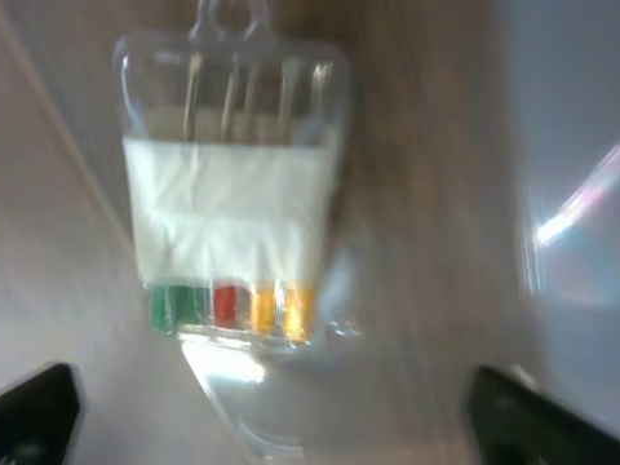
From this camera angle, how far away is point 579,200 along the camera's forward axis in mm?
166

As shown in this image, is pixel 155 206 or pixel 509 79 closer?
pixel 155 206

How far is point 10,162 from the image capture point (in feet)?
0.534

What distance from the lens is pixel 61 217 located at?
0.571ft

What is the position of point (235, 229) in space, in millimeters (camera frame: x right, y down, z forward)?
(-23, -1, 130)

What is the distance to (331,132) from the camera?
0.511 ft

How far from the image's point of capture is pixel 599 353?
0.197 m

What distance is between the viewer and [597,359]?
19.9cm

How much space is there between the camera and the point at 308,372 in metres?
0.209

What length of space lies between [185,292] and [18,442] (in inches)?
3.13

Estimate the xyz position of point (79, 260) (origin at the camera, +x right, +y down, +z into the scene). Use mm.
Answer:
(-106, 13, 183)

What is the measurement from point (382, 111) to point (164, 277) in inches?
3.78

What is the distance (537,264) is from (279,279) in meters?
0.109

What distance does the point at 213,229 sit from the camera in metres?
0.129

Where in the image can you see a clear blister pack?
[234, 221]

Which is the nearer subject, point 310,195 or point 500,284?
point 310,195

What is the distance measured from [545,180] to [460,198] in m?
0.030

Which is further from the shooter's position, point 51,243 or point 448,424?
point 448,424
